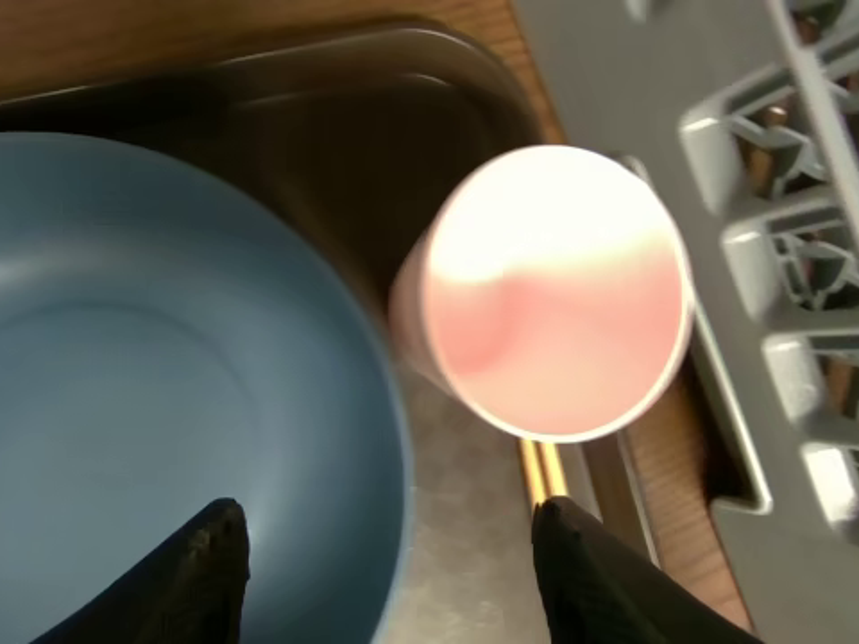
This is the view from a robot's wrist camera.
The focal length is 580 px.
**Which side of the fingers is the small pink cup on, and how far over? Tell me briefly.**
Probably 2.1 inches right.

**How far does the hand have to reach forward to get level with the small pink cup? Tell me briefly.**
4.6 inches in the pointing direction.

